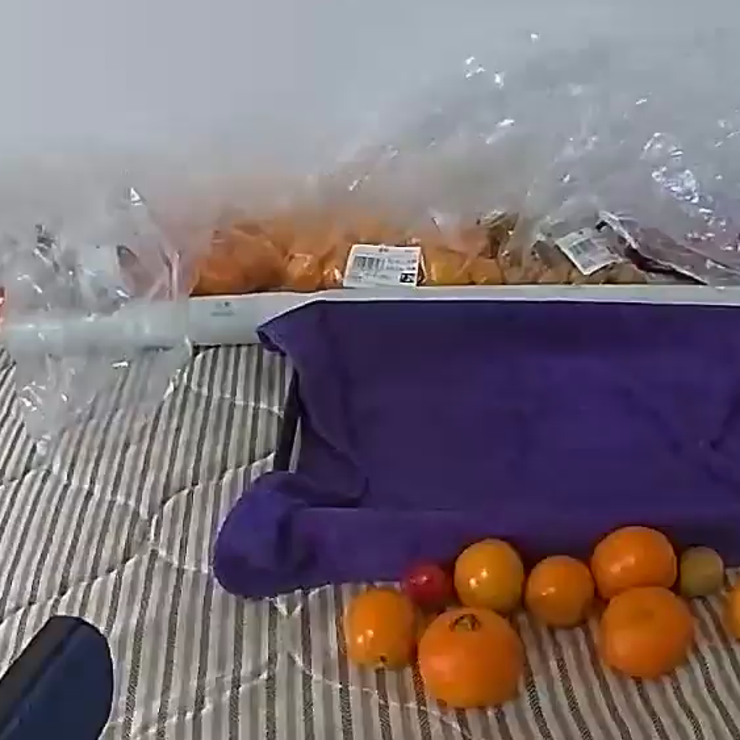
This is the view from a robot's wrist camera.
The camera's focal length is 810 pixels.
To nest the small yellow fruit @ 699,563 onto the red fruit @ 430,586, which horizontal direction must the small yellow fruit @ 699,563 move as the camera sees it: right or left?
left
Which side of the frame should the arm head for if it wants to touch the small yellow fruit @ 699,563: right or left?
right
If the purple towel @ 546,426 swapped spots with whatever lies at the centre of the frame, would the centre item head left or right?
right
